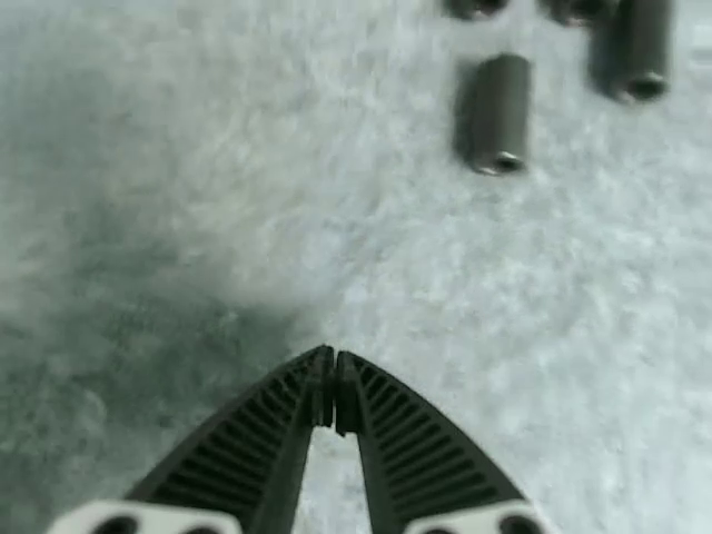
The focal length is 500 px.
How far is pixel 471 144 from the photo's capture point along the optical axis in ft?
0.538

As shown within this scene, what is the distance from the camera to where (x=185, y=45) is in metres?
0.167

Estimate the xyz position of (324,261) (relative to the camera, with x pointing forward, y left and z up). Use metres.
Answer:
(0.156, 0.014, 0.002)

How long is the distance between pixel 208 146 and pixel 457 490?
0.419 feet

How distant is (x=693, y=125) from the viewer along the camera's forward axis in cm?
16.6

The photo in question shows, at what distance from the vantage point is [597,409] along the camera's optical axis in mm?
151

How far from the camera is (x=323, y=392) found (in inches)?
4.40

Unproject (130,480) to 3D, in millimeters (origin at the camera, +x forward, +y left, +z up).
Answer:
(146, 69, -61)

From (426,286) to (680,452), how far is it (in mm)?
90

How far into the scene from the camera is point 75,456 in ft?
0.479

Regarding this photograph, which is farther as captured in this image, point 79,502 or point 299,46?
point 299,46

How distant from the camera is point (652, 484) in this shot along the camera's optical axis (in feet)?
0.485

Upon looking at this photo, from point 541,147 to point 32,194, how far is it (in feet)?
0.533

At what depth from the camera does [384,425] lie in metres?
0.098

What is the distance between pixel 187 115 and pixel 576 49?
132 mm

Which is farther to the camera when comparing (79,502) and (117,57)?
(117,57)

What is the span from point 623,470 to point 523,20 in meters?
0.148

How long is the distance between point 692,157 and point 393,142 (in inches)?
3.86

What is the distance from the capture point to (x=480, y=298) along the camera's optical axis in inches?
6.13

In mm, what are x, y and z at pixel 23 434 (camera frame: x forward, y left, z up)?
(146, 101, -49)
